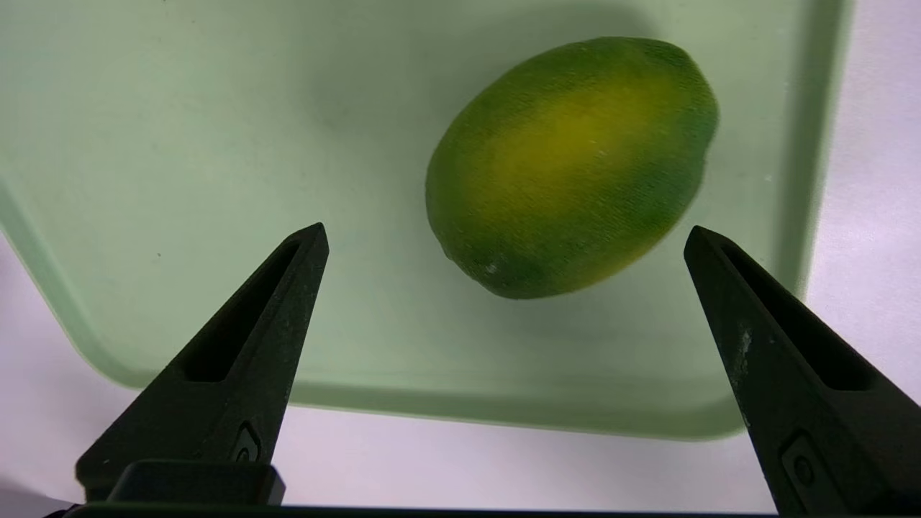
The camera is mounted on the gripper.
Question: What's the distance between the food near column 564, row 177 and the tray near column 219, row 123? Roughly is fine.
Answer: About 16 centimeters, straight-line.

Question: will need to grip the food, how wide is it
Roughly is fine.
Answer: It measures about 8 centimeters.

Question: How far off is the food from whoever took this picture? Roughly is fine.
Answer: The camera is 11 centimeters from the food.

